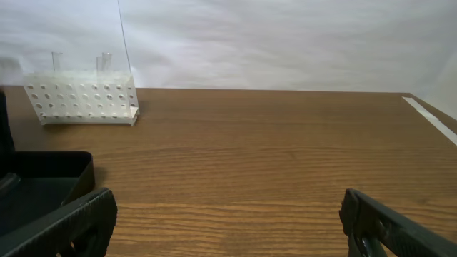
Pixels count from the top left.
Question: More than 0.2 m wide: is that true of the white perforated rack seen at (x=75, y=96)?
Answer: No.

